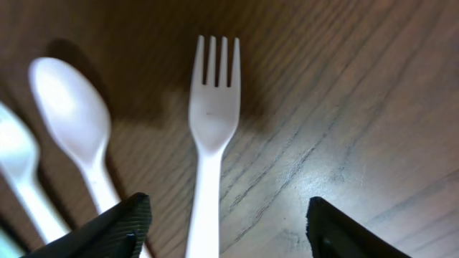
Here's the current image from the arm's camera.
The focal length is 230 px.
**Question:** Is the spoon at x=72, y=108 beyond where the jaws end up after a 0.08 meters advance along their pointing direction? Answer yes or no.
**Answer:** No.

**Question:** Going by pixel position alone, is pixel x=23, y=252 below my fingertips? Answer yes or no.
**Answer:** Yes.

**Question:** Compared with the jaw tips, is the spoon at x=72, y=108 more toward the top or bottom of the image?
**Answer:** Top.

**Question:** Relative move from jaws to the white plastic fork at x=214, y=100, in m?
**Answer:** Left by 0.007 meters, up by 0.033 meters, forward by 0.045 meters.

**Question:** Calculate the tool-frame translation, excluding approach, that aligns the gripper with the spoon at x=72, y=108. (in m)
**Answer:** Left by 0.081 meters, up by 0.030 meters.

